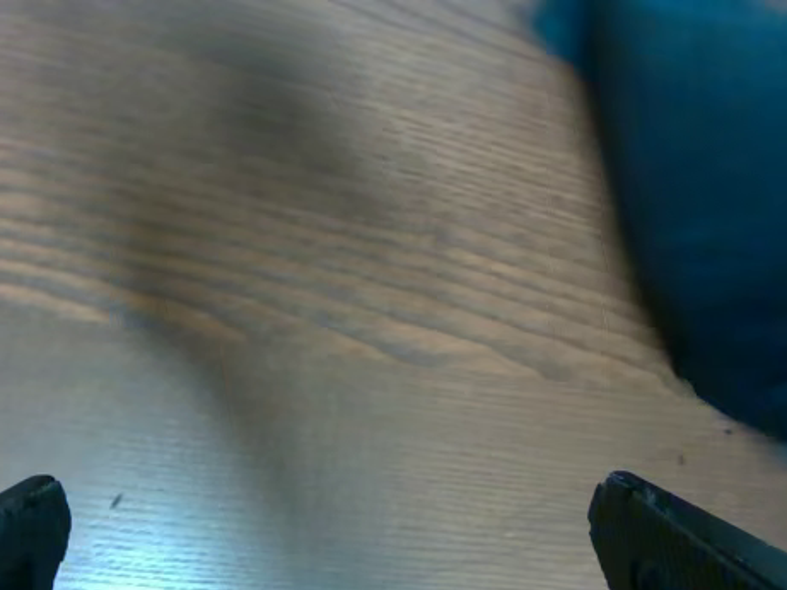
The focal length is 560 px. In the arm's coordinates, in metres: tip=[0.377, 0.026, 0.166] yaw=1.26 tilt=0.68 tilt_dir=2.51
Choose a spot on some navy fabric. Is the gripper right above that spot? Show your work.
Navy fabric: pixel (731, 82)
Where the gripper would land: (238, 442)
Error right in the picture ≈ 0.314 m
Error up in the picture ≈ 0.232 m
Picture right, in the arm's axes = (cos(yaw), sin(yaw)) = (cos(1.26), sin(1.26)) = (0.306, 0.952)
Picture up, in the arm's axes = (-sin(yaw), cos(yaw)) = (-0.952, 0.306)
Move = error right * picture right + error up * picture up = 0.314 * (0.306, 0.952) + 0.232 * (-0.952, 0.306) = (-0.125, 0.370) m
Goal = tip + move = (0.377, 0.026) + (-0.125, 0.370) = (0.252, 0.396) m
Distance to move = sqrt((-0.125)^2 + 0.370^2) = 0.391 m
Lined up (within 0.02 m)? 0.391 >= 0.02, so no
